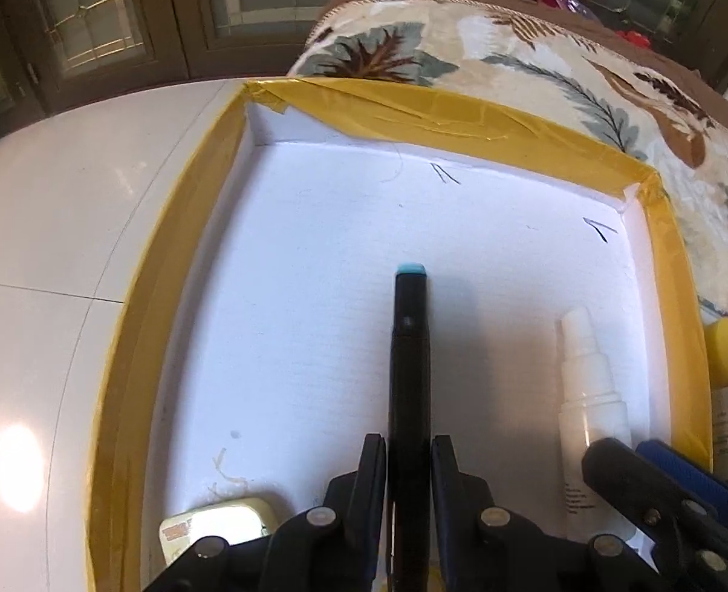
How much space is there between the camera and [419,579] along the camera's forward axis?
91 mm

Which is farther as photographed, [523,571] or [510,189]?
[510,189]

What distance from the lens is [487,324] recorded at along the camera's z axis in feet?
0.498

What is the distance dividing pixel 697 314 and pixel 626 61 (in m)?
0.404

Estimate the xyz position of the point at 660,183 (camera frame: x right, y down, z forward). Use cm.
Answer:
(15.5, -6.8, 14.7)

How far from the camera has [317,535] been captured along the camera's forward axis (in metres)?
0.067

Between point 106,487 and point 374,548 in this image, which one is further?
point 106,487

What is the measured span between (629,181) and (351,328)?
0.173 metres

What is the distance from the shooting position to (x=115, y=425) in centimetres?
10.2

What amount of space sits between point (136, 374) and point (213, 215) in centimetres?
8.1

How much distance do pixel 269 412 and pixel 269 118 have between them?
144 mm

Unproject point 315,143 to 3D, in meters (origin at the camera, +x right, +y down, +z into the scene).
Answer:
(-0.028, -0.084, 0.192)

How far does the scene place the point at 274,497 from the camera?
0.121m

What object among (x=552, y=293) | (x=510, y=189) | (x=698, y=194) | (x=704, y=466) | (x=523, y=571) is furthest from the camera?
(x=698, y=194)

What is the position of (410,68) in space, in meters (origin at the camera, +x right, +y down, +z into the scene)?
(0.030, -0.178, 0.249)

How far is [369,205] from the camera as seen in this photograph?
0.177 meters

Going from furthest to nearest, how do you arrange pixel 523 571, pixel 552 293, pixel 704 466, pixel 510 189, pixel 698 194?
pixel 698 194 → pixel 510 189 → pixel 552 293 → pixel 704 466 → pixel 523 571

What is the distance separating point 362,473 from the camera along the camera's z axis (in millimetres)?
92

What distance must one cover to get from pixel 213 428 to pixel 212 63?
48.22 inches

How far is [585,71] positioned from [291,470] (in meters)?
0.392

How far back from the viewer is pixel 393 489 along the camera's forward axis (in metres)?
0.106

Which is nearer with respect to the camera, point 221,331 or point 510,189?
point 221,331

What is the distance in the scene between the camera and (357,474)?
93mm
